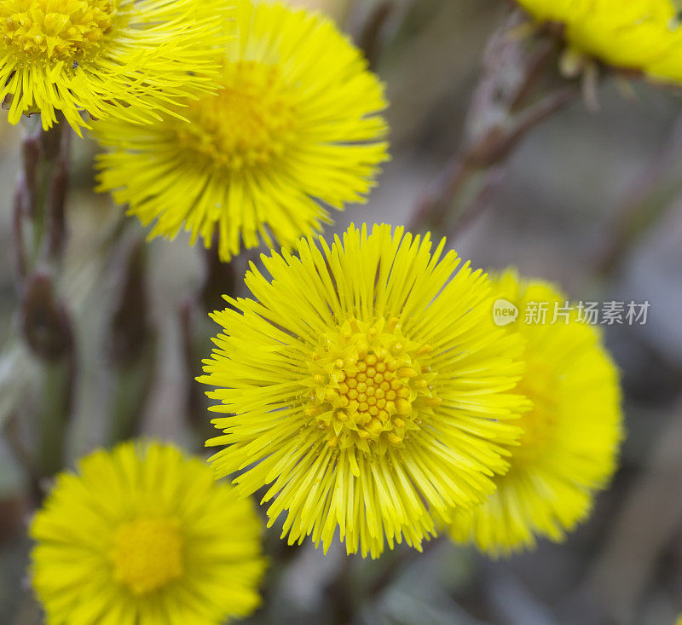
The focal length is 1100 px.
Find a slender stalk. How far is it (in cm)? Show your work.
Position in the image: (41, 285)
Edge pixels: (38, 121), (51, 474)
Apparent size = sqrt((51 - 38)^2 + (474 - 121)^2) = 353 px
Real size: about 3.4 cm
Depth = focal length * real size / apparent size = 1100 * 3.4 / 353 = 10.6 cm
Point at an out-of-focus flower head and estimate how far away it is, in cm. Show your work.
Position in the image: (551, 429)
Edge pixels: (528, 546), (563, 296)
Apparent size = sqrt((563 - 528)^2 + (546 - 296)^2) = 252 px
Real size: about 2.5 cm
Depth = focal length * real size / apparent size = 1100 * 2.5 / 252 = 10.9 cm
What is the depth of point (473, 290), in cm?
8.9
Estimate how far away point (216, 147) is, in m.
0.10
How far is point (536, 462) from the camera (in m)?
0.11
